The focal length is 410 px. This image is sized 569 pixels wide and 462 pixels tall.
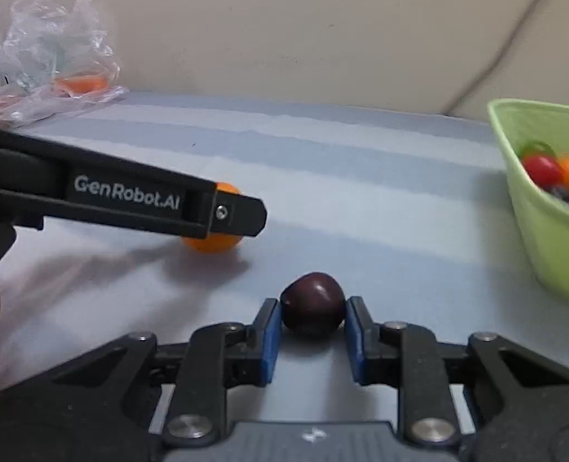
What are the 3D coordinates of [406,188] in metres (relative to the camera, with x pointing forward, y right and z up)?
(0.262, 0.080, 0.028)

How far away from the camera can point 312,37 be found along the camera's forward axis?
0.42m

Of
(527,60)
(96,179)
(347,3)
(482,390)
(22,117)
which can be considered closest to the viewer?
(482,390)

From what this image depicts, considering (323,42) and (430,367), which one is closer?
(430,367)

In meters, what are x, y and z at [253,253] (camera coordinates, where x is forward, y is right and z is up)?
(0.219, -0.017, -0.012)

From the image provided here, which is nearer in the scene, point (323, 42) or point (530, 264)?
point (530, 264)

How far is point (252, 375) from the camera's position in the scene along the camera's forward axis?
94 millimetres

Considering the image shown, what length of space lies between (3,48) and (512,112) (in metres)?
0.64

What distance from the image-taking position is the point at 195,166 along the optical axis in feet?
1.03

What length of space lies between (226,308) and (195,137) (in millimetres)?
229

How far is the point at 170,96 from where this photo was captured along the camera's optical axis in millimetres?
518

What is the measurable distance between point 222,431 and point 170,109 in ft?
1.50

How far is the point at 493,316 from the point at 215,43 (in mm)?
451

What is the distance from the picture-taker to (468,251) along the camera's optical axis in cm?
20.1

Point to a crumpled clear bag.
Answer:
(49, 43)

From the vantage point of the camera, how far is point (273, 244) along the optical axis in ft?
0.73

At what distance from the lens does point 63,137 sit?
1.364 feet

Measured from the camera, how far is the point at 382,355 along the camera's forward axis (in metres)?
0.09
